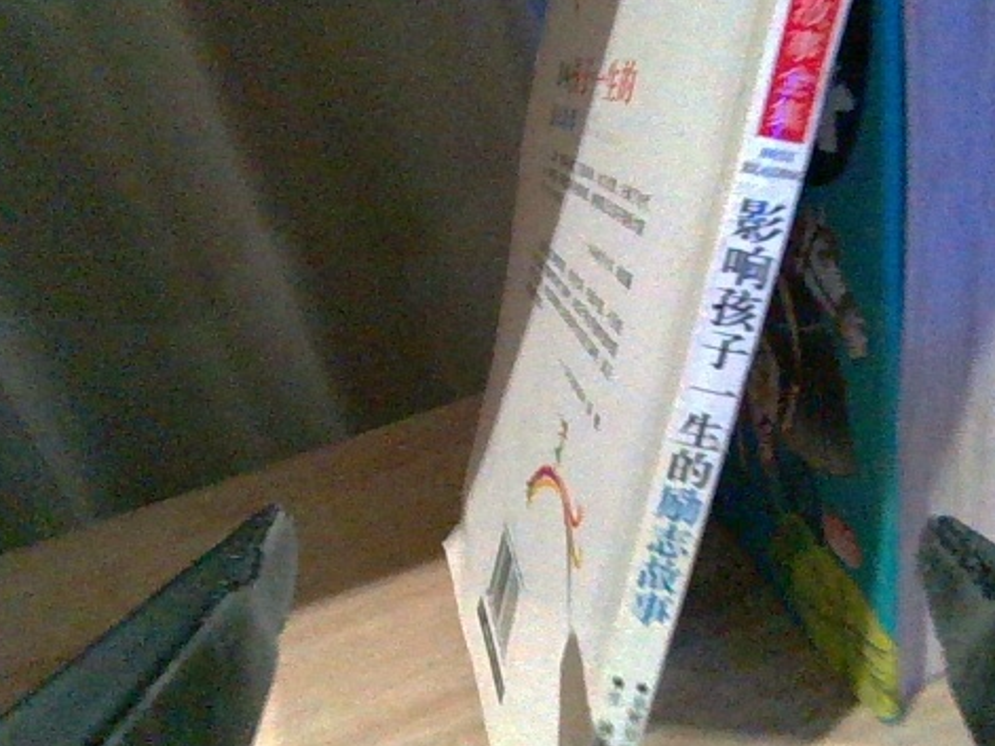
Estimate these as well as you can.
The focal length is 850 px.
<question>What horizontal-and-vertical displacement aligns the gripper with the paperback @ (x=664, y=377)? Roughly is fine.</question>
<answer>right by 1 cm and up by 1 cm</answer>
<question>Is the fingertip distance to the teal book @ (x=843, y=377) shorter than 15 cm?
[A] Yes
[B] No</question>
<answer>[A]</answer>
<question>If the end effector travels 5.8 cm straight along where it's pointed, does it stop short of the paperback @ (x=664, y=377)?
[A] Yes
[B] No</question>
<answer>[B]</answer>
